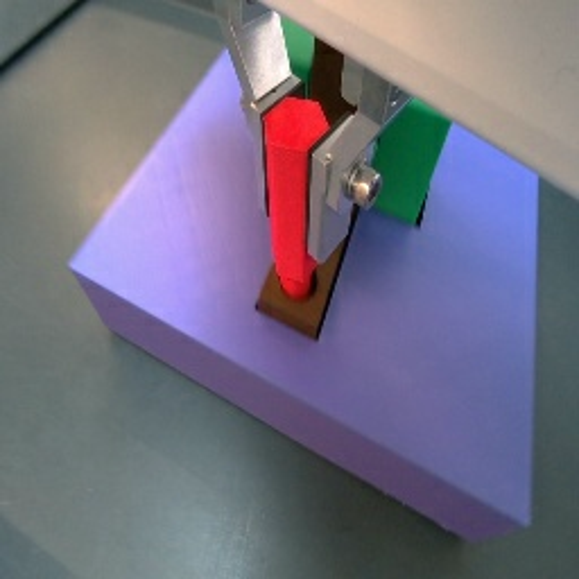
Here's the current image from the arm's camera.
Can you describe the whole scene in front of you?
A large purple block sits on a dull grey surface, with a brown piece and a green piece set into its top. My metal gripper fingers hold an upright red piece whose narrower lower end meets a round hole in the brown piece. A pale, blurry part cuts across the upper right corner of the view.

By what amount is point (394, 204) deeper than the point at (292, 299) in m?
0.029 m

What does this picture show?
My metal gripper is holding a red peg-like piece at a brown part set into a purple block, with a green piece nearby.

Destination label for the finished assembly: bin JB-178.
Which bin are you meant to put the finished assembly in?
The finished assembly should go in bin JB-178.

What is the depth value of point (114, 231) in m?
0.194 m

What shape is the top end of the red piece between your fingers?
Roughly hexagonal.

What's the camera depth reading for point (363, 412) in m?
0.155 m

